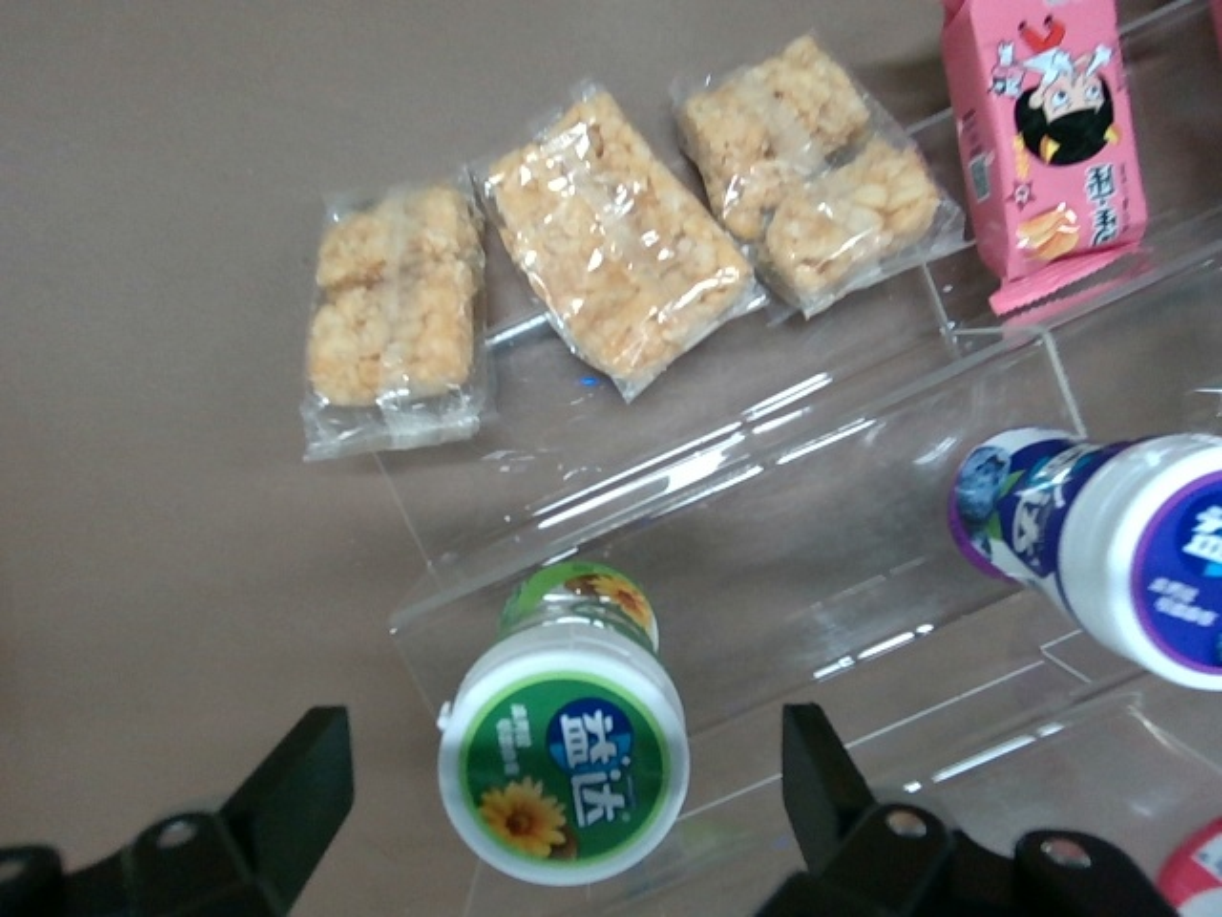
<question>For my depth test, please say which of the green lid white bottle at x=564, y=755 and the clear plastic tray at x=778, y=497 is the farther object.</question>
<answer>My answer is the clear plastic tray.</answer>
